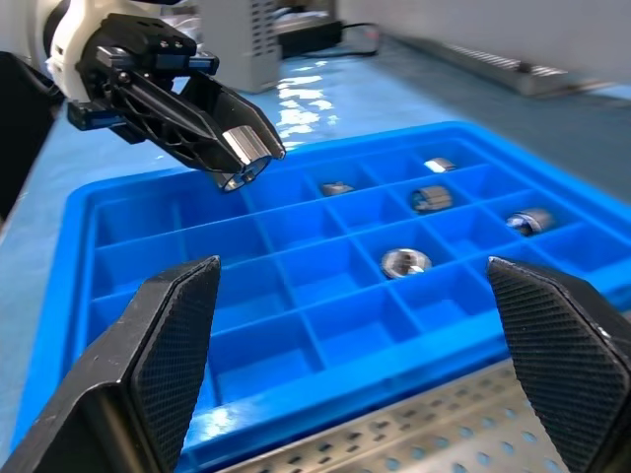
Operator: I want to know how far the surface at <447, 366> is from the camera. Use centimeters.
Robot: 17.7 centimeters
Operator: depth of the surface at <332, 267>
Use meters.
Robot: 0.260 meters
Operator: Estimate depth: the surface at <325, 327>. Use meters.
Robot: 0.221 meters
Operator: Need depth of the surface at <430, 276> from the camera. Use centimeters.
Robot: 23.4 centimeters
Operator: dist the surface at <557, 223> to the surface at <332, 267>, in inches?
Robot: 6.5 inches
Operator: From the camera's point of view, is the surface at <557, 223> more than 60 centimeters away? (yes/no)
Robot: no
